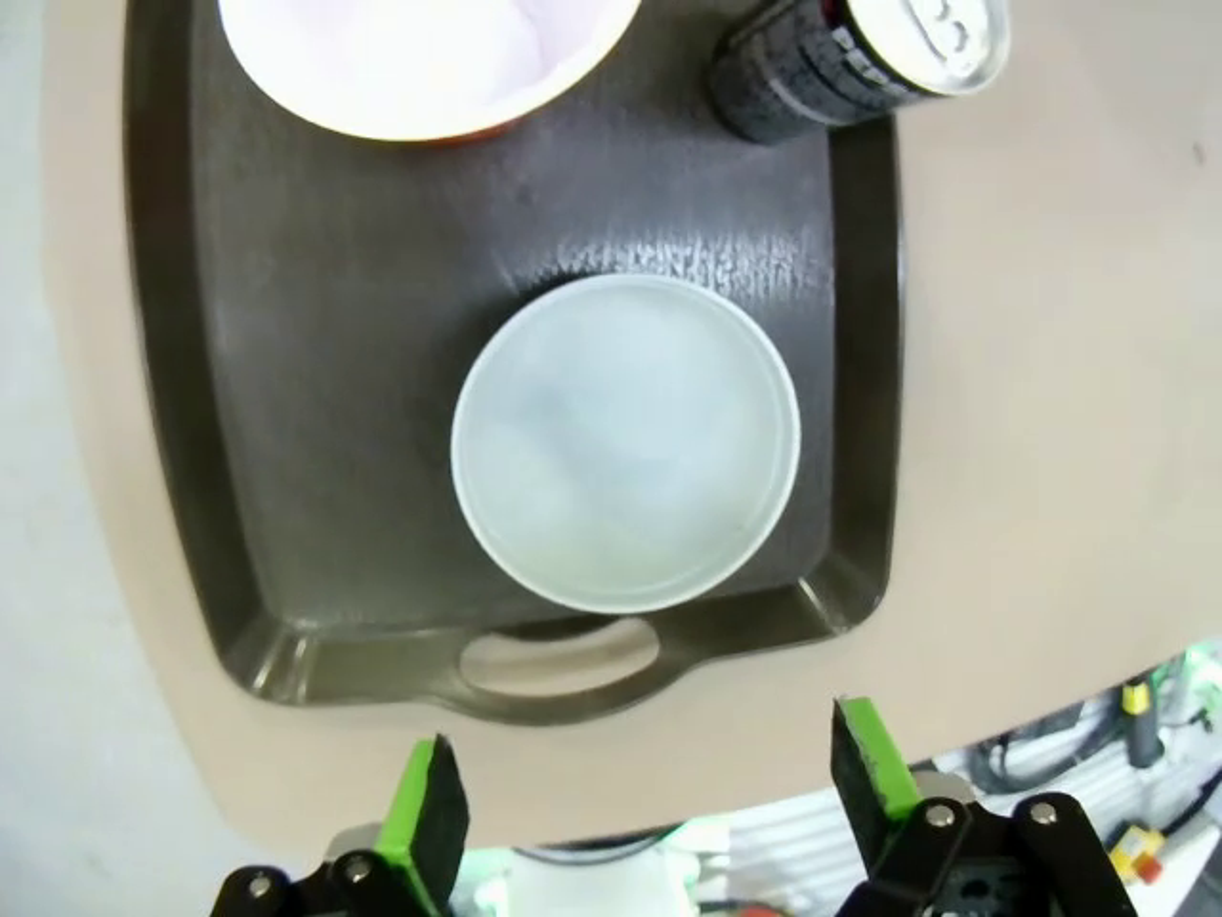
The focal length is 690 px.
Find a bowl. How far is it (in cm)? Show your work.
Position in the image: (627, 444)
Edges: (625, 274), (625, 614)
Size in the image = 614 - 274 = 340 px
Physical size ≈ 13.8 cm
Distance = focal length * physical size / size in the image = 690 * 13.8 / 340 = 28.0 cm
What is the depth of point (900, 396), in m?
0.269
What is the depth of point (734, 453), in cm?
29.0
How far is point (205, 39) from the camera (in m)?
0.198
